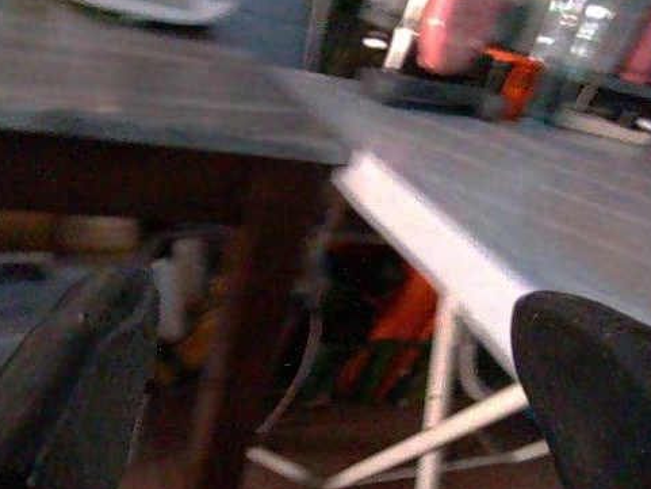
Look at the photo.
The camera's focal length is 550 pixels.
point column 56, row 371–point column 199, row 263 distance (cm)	98.7
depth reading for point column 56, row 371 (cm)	6.4
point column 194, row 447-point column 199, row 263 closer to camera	point column 194, row 447
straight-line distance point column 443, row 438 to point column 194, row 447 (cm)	30.5
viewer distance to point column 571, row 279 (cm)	34.4
